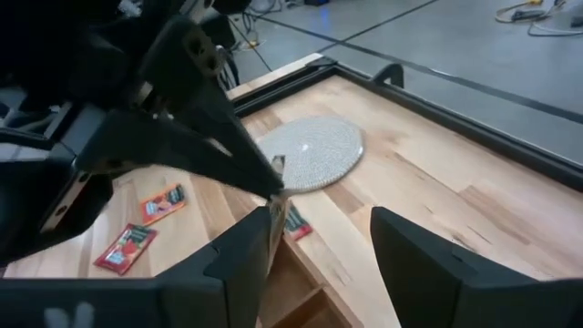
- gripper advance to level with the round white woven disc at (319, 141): 40.1 centimetres
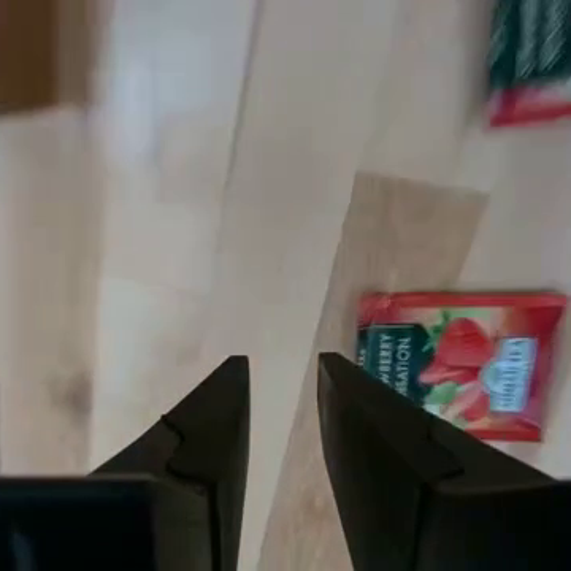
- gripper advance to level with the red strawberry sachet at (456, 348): 8.2 centimetres
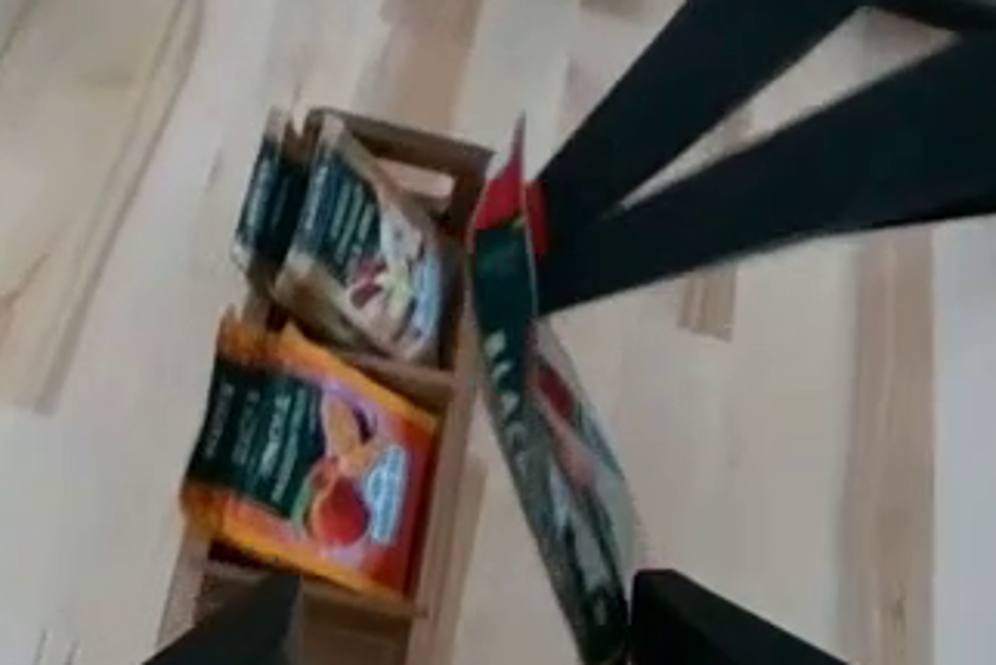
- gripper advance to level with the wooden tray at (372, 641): 18.8 centimetres
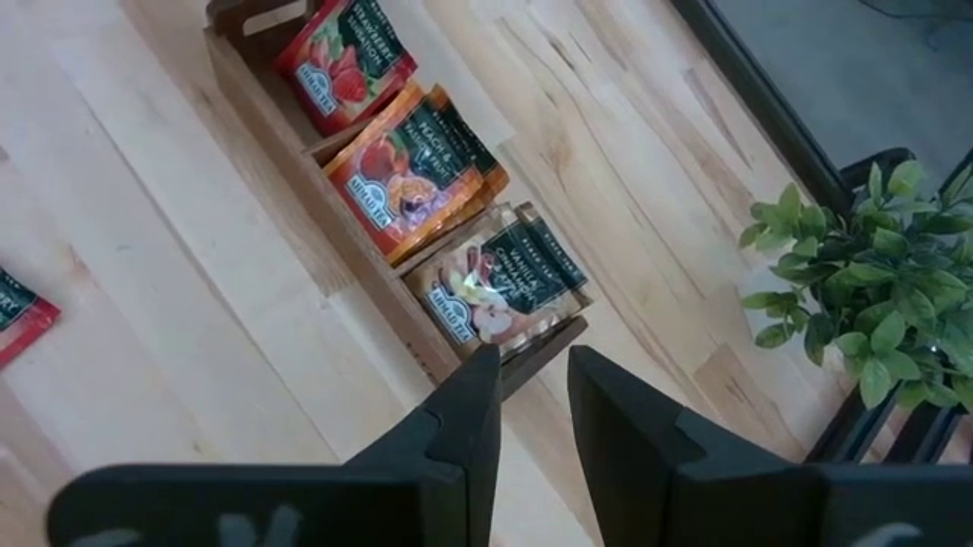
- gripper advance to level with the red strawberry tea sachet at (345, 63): 20.4 centimetres
